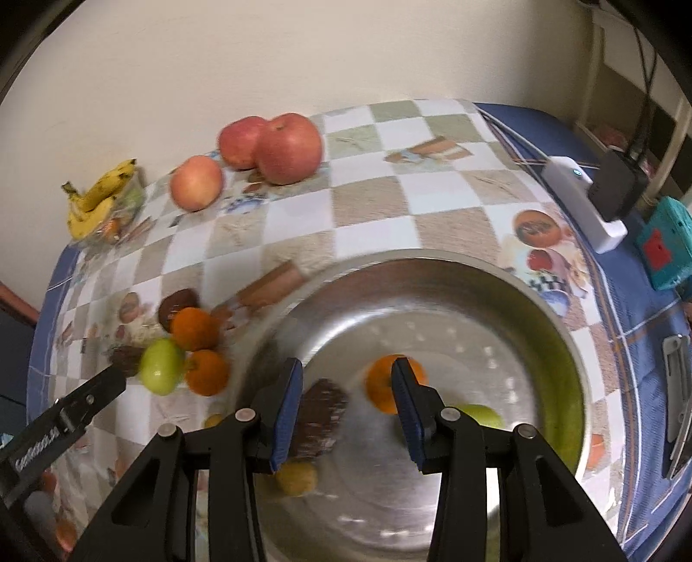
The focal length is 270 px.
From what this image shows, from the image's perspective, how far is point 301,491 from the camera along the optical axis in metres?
0.131

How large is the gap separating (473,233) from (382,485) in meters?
0.201

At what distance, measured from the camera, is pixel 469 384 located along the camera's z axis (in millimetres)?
158

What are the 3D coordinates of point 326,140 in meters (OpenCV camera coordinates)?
(-0.024, -0.206, 0.305)

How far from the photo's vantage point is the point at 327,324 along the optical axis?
185mm

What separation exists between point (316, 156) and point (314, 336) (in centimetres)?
18.4

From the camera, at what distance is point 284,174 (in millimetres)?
249

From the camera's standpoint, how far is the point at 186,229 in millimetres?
277

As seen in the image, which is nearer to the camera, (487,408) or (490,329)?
(487,408)

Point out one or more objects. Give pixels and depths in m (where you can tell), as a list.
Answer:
- green fruit (482, 415): 0.119 m
- bowl (498, 294): 0.157 m
- small yellow fruit (299, 478): 0.135 m
- teal box (666, 247)
- white power strip (580, 203)
- dark brown fruit (322, 415): 0.146 m

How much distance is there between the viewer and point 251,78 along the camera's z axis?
10.70 inches

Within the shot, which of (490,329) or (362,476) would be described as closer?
(362,476)

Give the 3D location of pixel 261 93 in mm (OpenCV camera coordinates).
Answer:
(-125, -305, 297)

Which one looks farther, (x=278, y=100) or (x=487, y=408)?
(x=278, y=100)

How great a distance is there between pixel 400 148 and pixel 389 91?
14.2cm

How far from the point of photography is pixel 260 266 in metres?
0.223

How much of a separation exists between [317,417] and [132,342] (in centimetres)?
24.0

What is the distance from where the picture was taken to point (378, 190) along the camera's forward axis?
235mm
